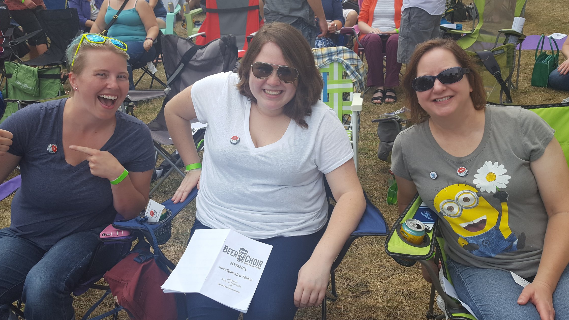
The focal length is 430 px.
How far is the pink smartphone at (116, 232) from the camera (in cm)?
184.5
